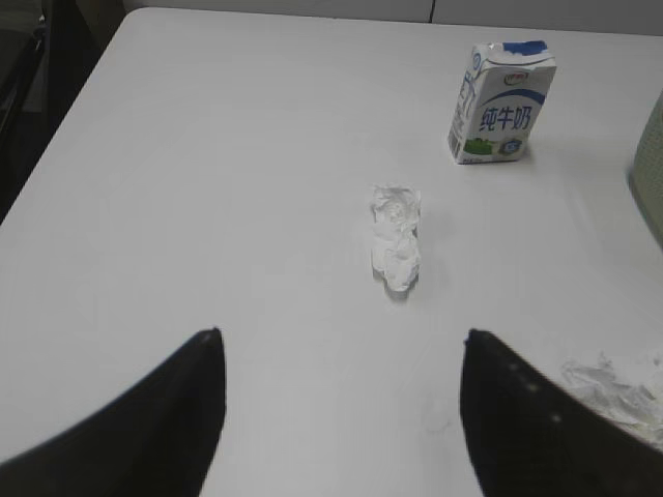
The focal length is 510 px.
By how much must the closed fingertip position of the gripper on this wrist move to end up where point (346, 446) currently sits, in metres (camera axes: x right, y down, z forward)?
(0.005, 0.105, 0.211)

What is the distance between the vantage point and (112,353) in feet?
1.19

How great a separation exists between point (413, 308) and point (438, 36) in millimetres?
411

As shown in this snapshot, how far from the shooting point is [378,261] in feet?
1.36

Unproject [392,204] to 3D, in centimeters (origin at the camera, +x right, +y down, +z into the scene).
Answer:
(4.9, -2.5, 42.9)

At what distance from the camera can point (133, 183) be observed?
18.37 inches

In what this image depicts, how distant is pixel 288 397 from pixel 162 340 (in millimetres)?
102

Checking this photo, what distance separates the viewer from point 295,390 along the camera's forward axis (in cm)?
35.2

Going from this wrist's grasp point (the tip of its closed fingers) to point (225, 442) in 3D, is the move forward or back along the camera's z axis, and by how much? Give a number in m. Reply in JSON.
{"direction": "forward", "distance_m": 0.209}

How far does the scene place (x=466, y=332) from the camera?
38.7 centimetres

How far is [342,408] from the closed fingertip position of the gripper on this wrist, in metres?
0.24

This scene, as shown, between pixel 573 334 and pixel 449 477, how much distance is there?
0.493ft

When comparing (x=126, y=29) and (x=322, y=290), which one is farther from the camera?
(x=126, y=29)

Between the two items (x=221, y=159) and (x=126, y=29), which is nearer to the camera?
(x=221, y=159)

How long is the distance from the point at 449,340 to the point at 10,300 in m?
0.33

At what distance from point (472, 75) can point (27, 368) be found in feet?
1.33

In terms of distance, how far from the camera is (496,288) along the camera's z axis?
41.4 centimetres

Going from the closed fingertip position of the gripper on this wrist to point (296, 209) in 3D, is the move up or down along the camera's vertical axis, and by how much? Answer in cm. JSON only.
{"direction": "up", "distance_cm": 5.5}

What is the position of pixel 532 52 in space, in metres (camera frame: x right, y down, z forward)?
(0.161, -0.148, 0.417)

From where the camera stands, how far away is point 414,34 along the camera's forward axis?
2.150ft

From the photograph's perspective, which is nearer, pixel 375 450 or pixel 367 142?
pixel 375 450

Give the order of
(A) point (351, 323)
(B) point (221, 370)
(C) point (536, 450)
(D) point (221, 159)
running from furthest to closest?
(D) point (221, 159)
(A) point (351, 323)
(B) point (221, 370)
(C) point (536, 450)

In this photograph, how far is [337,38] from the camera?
0.64 m

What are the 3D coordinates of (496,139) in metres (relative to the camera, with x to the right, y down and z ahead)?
(0.149, -0.087, 0.470)

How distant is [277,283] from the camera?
0.41 m

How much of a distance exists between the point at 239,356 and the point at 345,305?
0.09 meters

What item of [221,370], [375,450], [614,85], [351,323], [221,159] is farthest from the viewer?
[614,85]
